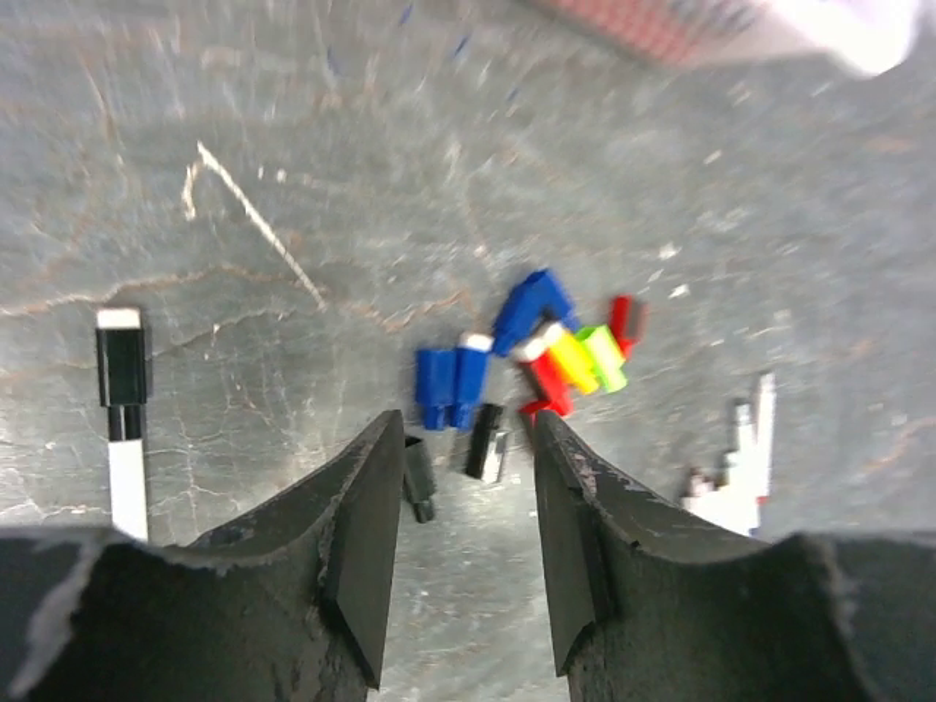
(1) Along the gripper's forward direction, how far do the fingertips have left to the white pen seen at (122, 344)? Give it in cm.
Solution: 3.1 cm
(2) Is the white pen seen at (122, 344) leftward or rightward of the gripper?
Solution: Left
